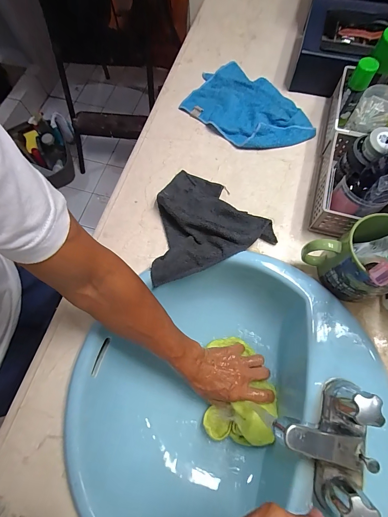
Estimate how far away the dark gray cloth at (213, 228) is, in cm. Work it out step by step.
Edges: (162, 224), (272, 224)
Real span ≈ 20.0 cm
Span in the image = 272 - 162 = 110 px
Focal length ≈ 270 px
Depth = focal length × real span / span in the image = 270 × 20.0 / 110 = 49.1 cm
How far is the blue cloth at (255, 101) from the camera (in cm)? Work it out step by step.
Edges: (203, 73), (303, 142)
Real span ≈ 26.0 cm
Span in the image = √((303 - 203)² + (142 - 73)²) = 121 px
Depth = focal length × real span / span in the image = 270 × 26.0 / 121 = 58.0 cm
